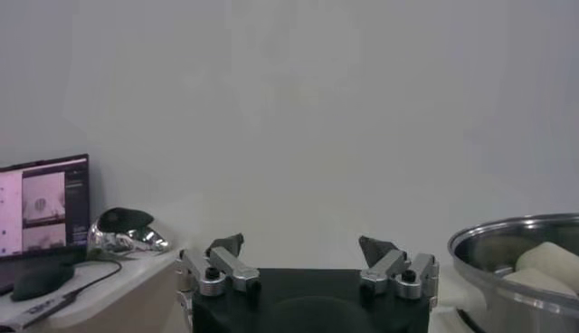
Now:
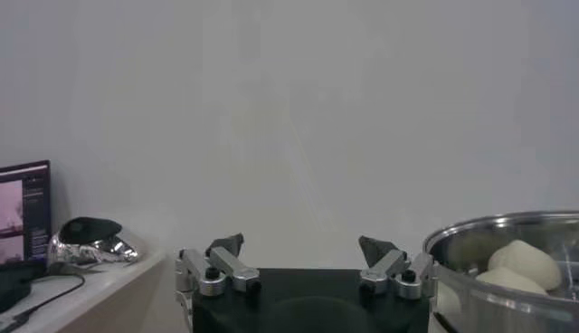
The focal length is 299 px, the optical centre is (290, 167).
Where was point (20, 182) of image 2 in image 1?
[63, 174]
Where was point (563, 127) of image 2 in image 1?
out of view
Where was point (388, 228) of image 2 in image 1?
[412, 226]
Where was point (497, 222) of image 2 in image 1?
[525, 223]
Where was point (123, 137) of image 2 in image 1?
[155, 132]
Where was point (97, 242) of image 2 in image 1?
[131, 232]
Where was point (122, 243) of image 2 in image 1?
[153, 233]
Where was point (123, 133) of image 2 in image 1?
[155, 129]
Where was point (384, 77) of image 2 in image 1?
[411, 75]
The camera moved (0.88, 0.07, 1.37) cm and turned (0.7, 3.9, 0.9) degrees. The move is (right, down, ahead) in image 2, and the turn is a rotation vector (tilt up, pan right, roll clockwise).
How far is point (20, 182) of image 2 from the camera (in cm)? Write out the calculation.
In image 1: (63, 174)
Lens distortion: small
Without the rotation = (63, 174) rotated by (-0.7, -3.9, -0.9) degrees = (29, 182)
Parallax in x = 29 - 20 = 9 px, too small to triangulate
Estimated depth ≈ 69.9 cm
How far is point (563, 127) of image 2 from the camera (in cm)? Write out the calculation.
In image 1: out of view, so can't triangulate
Estimated depth ≈ 62.3 cm
